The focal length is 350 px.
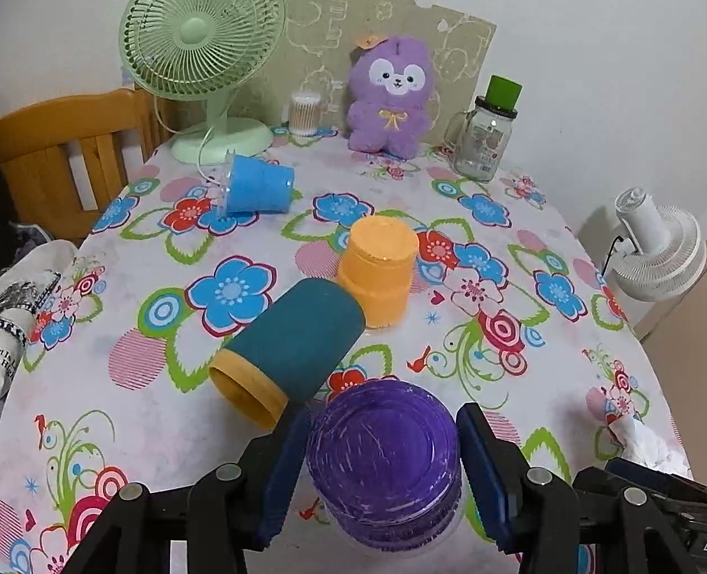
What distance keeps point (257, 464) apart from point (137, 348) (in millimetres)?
229

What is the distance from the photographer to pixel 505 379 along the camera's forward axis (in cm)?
27.3

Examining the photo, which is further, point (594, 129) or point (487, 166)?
point (594, 129)

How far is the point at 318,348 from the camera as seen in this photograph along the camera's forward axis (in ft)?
0.706

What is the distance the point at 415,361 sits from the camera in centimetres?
27.6

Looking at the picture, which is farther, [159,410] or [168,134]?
[168,134]

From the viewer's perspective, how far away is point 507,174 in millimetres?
606

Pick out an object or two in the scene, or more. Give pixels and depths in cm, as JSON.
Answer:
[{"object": "green fan", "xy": [204, 44], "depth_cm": 30.9}, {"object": "blue cup", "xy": [257, 190], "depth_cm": 35.1}, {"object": "orange cup", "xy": [380, 275], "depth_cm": 24.8}, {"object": "purple cup", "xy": [384, 464], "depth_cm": 9.3}, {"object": "floral tablecloth", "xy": [517, 352], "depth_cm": 29.6}, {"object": "teal cup", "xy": [293, 352], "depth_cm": 20.6}]

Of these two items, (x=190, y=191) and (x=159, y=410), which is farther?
(x=190, y=191)

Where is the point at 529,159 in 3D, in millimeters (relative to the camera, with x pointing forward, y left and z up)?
(657, -384, 293)

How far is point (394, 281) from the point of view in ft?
0.838

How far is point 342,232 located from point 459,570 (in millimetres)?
339

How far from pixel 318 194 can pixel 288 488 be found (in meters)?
0.391

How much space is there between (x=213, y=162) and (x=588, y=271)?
58.0 cm

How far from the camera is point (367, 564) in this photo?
0.161 metres

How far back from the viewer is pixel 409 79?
0.478 m

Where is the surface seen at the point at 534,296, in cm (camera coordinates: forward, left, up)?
(35.6, -20.7, -0.8)

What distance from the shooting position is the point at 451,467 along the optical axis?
0.302 ft
